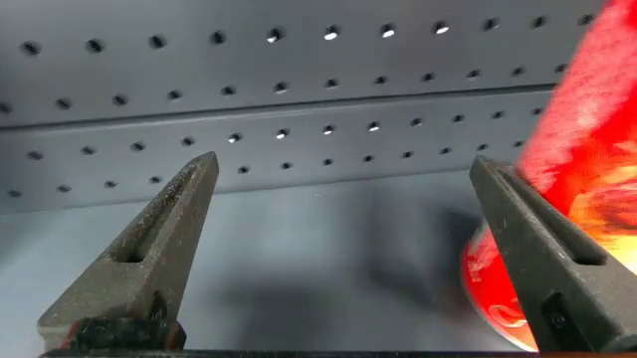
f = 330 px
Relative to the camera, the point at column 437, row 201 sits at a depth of 7.5 inches.
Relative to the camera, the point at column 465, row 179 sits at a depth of 8.0 inches.
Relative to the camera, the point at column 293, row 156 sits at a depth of 7.3 inches.
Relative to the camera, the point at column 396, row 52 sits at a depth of 6.1 inches.
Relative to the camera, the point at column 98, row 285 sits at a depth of 2.8 inches.
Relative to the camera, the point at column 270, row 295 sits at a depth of 5.9 inches.
